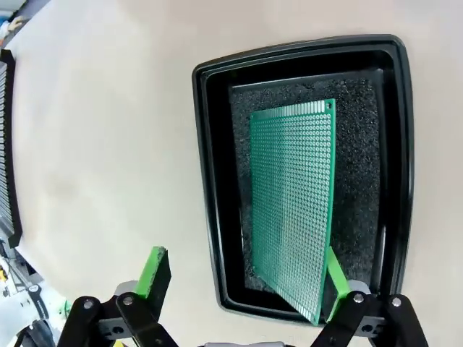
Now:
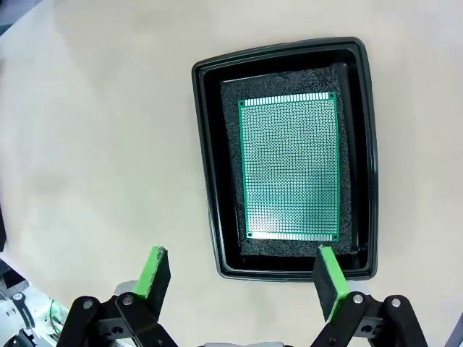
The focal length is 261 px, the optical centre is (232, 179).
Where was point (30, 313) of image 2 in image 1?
[45, 305]
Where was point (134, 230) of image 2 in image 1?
[139, 244]
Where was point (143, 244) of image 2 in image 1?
[147, 259]
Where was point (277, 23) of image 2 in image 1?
[298, 17]
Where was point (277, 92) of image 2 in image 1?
[295, 102]
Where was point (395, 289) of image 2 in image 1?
hidden
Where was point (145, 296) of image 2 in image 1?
on the gripper
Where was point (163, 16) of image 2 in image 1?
[171, 11]
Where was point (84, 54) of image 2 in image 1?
[93, 53]
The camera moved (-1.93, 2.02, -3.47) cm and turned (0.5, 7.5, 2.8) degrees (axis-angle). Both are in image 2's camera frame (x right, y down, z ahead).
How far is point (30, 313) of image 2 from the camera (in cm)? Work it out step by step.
Match in image 1: (45, 305)
Lens distortion: too large to triangulate
Depth ≈ 56.6 cm
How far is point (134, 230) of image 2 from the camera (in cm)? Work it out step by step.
Match in image 1: (139, 244)
Lens distortion: too large to triangulate
Depth ≈ 29.4 cm
